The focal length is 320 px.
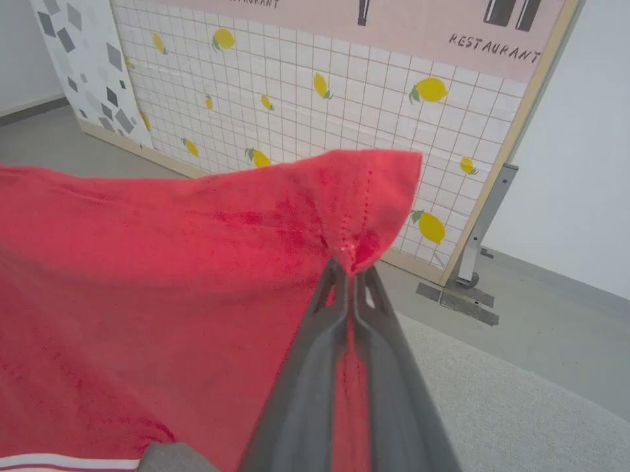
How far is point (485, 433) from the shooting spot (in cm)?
37.1

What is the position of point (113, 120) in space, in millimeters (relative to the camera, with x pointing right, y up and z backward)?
(-895, 516, -1480)

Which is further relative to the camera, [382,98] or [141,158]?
[141,158]

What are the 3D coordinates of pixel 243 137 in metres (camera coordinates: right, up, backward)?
(-0.239, 0.334, -1.108)

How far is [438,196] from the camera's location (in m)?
0.851

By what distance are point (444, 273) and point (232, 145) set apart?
835 mm

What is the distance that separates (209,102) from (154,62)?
24.8 centimetres

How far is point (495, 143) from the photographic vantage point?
70.3 cm

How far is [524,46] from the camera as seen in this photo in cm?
57.9

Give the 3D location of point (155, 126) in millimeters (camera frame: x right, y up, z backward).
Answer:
(-636, 440, -1333)

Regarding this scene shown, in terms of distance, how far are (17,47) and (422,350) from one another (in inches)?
91.31

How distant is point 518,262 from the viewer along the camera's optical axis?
3.371ft

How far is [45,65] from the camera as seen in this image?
1781mm

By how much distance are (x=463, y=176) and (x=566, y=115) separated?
287mm

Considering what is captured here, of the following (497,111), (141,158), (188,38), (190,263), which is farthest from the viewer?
(141,158)

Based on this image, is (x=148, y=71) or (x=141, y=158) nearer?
(x=148, y=71)

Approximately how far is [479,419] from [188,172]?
1307mm

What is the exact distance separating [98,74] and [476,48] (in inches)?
55.84

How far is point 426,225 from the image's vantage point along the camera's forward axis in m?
0.919

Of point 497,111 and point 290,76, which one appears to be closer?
point 497,111

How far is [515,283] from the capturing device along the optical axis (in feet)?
3.362

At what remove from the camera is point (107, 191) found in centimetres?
16.2

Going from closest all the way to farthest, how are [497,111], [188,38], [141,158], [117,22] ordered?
[497,111], [188,38], [117,22], [141,158]
